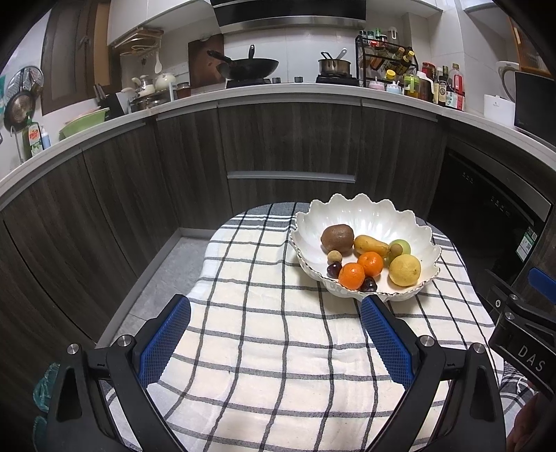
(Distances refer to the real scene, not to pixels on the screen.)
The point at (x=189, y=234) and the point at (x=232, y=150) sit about 614 millimetres from each other.
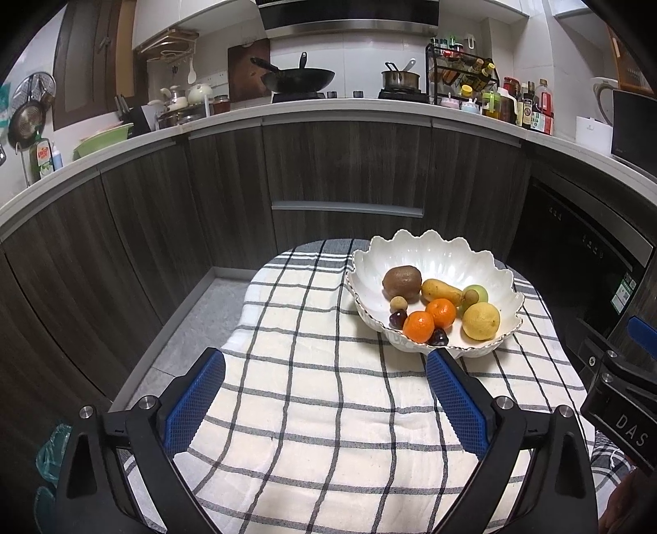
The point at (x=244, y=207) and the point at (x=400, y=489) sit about 1033 millimetres from each other.
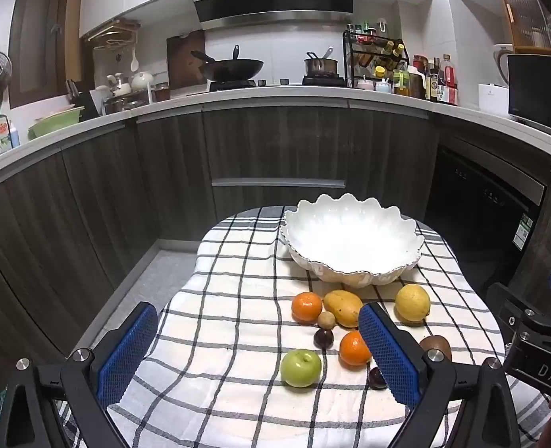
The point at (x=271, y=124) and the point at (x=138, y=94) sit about 980 millimetres from each other.
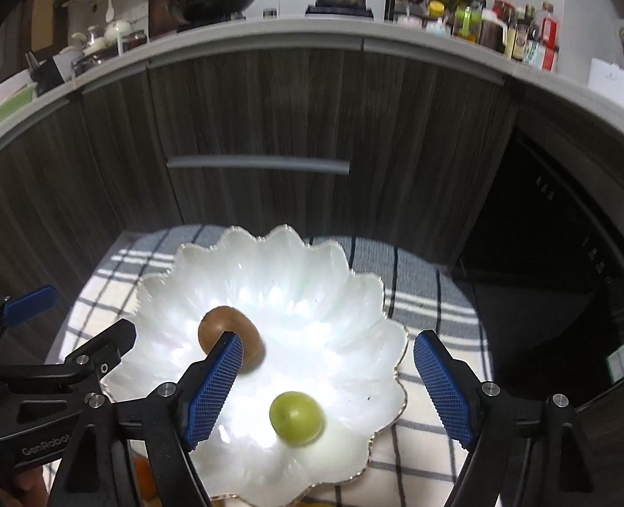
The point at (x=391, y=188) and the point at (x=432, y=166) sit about 135 millimetres from each other.
